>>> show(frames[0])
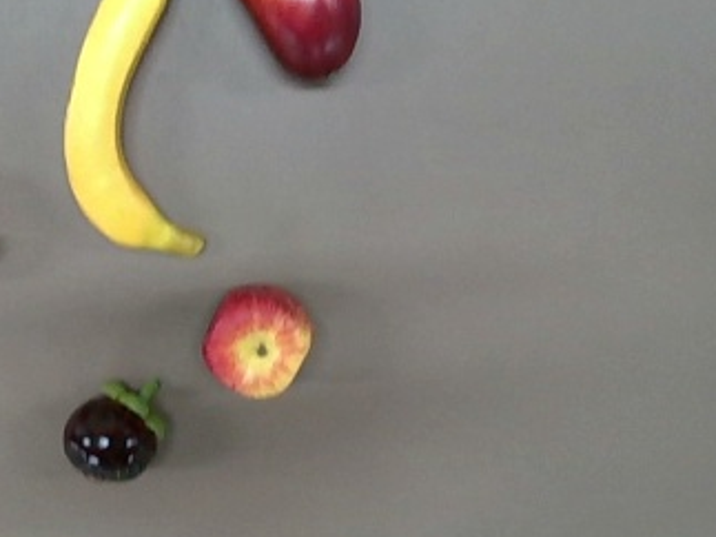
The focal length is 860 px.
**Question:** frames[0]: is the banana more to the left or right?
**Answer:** left

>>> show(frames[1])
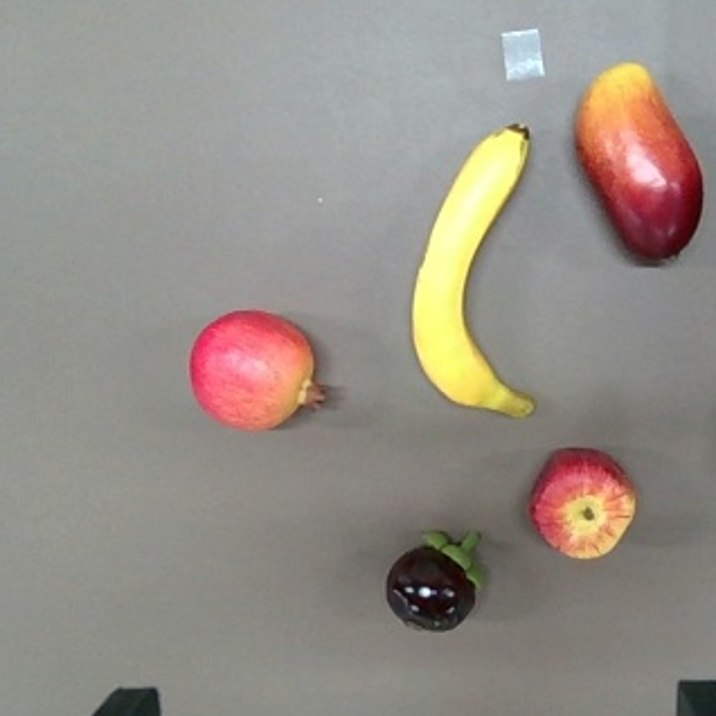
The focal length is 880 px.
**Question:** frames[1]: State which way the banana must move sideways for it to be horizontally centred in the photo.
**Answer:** left

